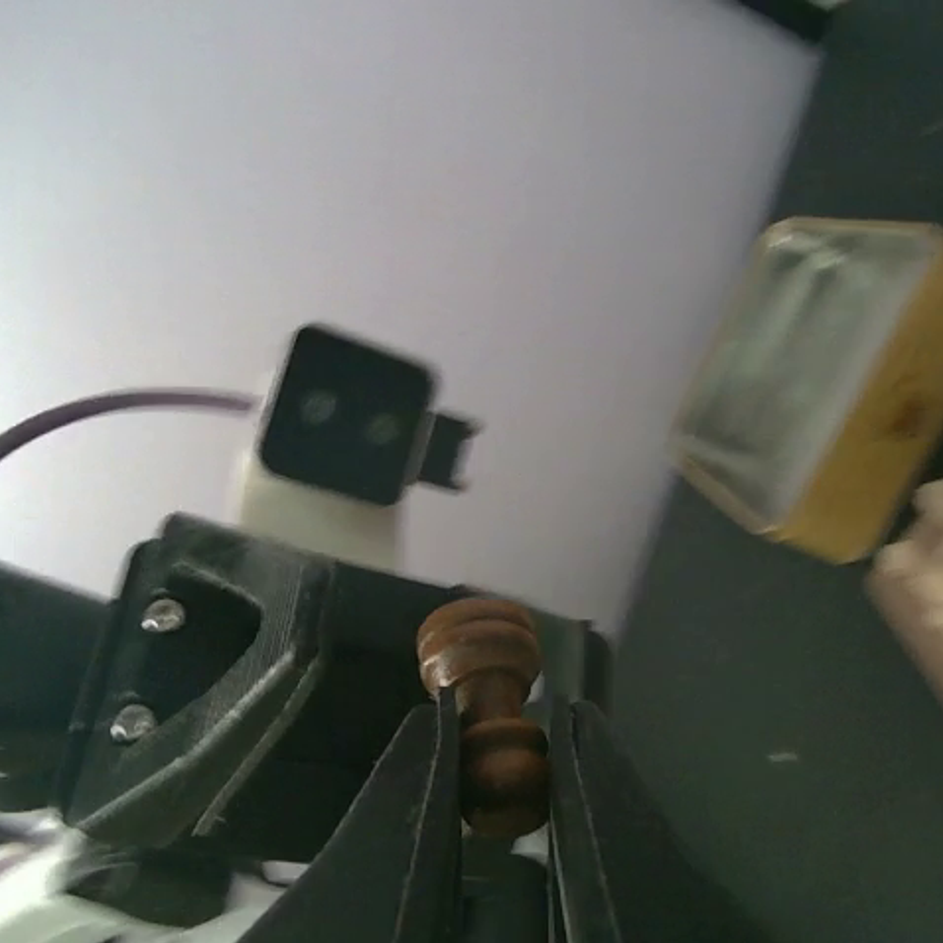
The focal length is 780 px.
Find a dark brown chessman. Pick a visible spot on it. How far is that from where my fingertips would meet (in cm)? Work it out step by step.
Where the fingertips would meet: pixel (503, 744), depth ≈ 9.6 cm
Dark brown chessman: pixel (478, 642), depth ≈ 10.0 cm
Ahead = object depth - fingertip depth = 10.0 - 9.6 = 0.4 cm
Right of the fingertips ≈ -0.3 cm
Down from the fingertips ≈ -1.2 cm
Total distance = sqrt(ahead^2 + right^2 + down^2) = sqrt(0.4^2 + (-0.3)^2 + (-1.2)^2) = 1.3 cm
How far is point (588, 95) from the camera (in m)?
0.718
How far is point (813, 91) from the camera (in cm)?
66.9
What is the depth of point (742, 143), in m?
0.754
